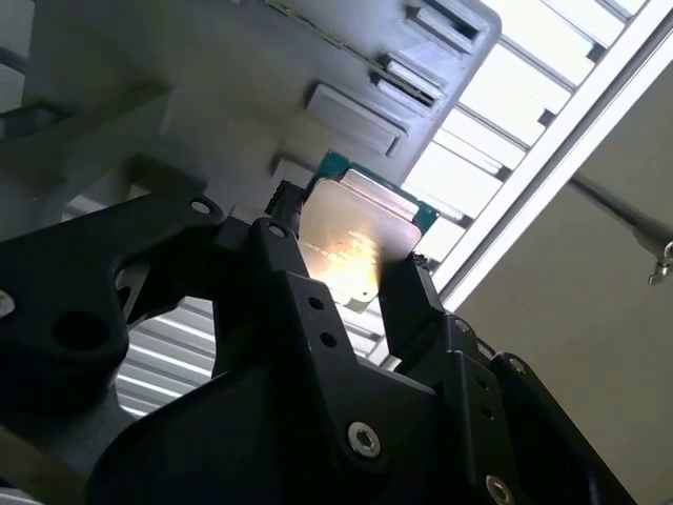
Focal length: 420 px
Estimate how far from the lens point (136, 287) is. Report lengths in centimeters.
9.0 centimeters.

Estimate the distance between the camera and point (579, 228). Report lengths in centimeters.
120.5 centimeters.

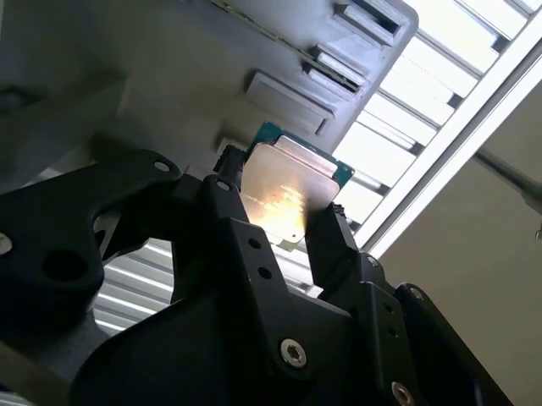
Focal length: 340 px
Estimate how far from the lens point (331, 233) is. Report lengths in centimeters.
13.7 centimeters.

Estimate the distance between the camera and point (287, 118). Report lengths in centimeters.
22.1 centimeters.

